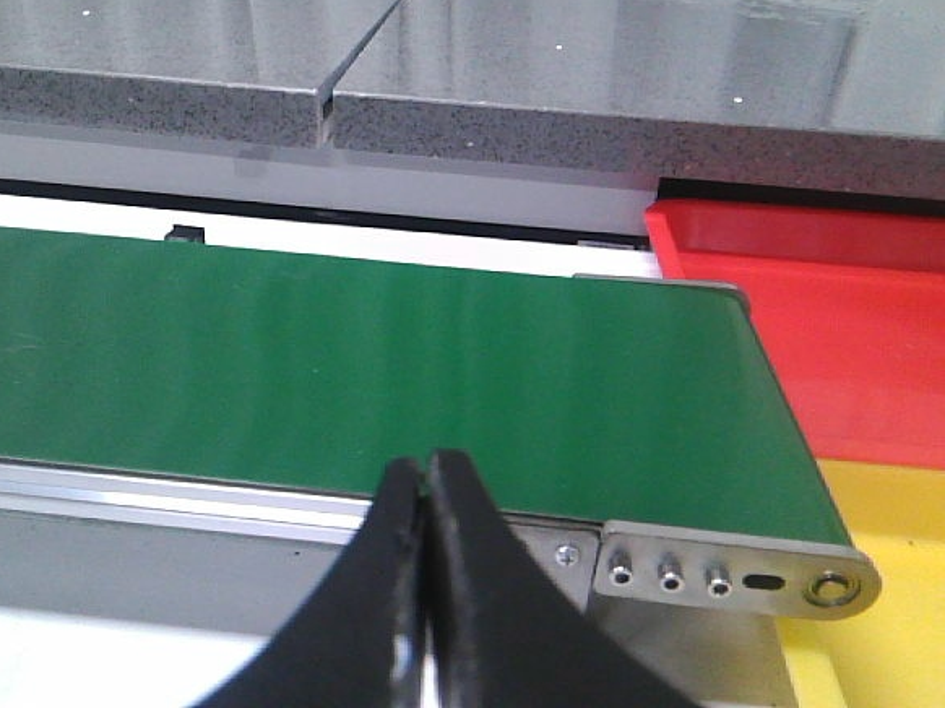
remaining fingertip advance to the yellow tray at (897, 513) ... 0.179 m
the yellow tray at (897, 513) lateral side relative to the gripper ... Right
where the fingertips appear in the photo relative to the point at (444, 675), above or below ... Above
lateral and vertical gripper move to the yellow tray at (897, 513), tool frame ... Right: 0.189 m, down: 0.125 m
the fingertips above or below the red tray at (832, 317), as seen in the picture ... Below
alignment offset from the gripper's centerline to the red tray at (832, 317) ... Right: 0.239 m, down: 0.107 m
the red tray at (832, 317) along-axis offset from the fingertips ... 0.349 m
